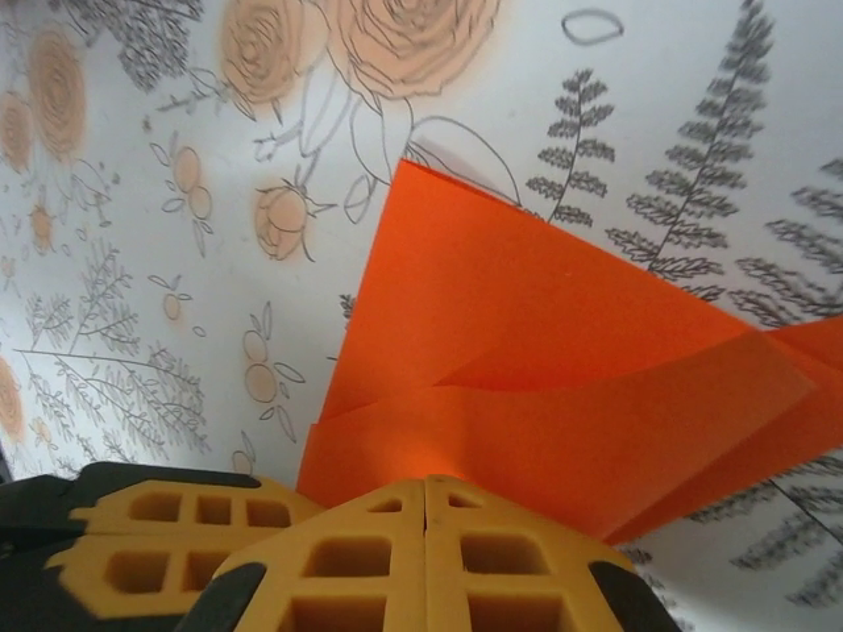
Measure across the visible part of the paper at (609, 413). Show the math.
True span ≈ 8.0 cm
Endpoints: (349, 327), (778, 469)
Span in the image = sqrt((778 - 349)^2 + (469 - 327)^2) = 452 px
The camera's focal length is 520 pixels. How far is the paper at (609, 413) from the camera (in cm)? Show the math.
Depth = focal length * true span / span in the image = 520 * 8.0 / 452 = 9.2 cm
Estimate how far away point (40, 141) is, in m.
0.188
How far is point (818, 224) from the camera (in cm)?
6.6
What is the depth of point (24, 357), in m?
0.239
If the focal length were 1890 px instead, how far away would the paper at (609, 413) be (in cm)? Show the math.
Depth = focal length * true span / span in the image = 1890 * 8.0 / 452 = 33.5 cm
